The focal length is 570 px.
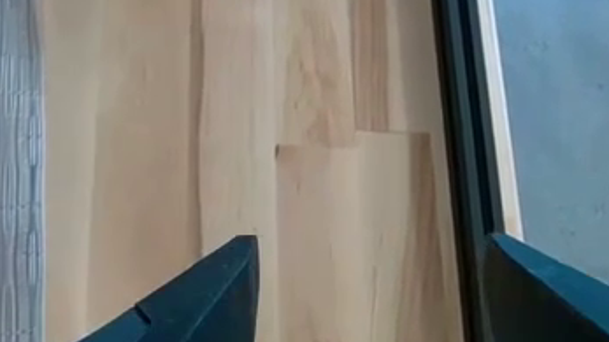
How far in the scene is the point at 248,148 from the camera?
29.4cm

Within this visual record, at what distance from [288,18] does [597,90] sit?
1291mm

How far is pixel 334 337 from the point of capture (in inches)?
10.94

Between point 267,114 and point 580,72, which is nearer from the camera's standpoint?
point 267,114

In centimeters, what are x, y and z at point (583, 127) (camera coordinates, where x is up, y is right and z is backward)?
(10.6, 67.2, -133.3)

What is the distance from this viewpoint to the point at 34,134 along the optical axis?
10.73 inches

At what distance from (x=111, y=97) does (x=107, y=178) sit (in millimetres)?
41

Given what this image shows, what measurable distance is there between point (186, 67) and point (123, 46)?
3.3 centimetres

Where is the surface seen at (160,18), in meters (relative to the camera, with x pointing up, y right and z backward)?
(0.080, -0.075, -0.301)

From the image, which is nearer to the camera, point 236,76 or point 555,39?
point 236,76

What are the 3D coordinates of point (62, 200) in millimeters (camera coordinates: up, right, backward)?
(-14, -112, -268)

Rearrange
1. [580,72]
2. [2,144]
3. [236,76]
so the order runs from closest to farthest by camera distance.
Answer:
[2,144] → [236,76] → [580,72]

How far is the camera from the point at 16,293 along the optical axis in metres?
0.254

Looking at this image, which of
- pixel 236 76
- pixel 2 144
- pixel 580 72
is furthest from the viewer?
pixel 580 72

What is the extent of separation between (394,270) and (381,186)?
4.5cm

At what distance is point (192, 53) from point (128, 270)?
0.115 meters

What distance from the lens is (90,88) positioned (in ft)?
0.931

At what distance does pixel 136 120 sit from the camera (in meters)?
0.285

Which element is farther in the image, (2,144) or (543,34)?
(543,34)

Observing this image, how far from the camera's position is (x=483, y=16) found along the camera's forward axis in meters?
0.334

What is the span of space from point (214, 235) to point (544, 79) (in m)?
1.261

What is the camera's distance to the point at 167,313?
0.073 meters

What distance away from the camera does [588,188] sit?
1.293 metres
